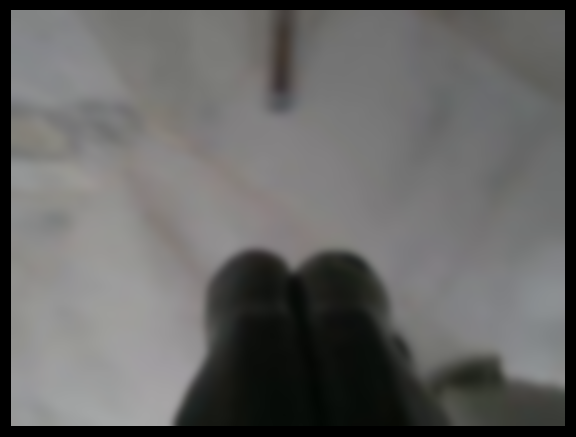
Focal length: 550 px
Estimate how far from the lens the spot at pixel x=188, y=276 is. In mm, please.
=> 631 millimeters.
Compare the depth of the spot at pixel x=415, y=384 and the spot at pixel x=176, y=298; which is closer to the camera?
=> The spot at pixel x=415, y=384.
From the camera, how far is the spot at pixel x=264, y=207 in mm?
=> 628 millimeters.
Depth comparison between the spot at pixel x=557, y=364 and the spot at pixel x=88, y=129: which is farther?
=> The spot at pixel x=88, y=129.
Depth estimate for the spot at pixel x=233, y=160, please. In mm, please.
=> 636 millimeters.
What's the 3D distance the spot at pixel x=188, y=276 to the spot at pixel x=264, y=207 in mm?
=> 119 millimeters.
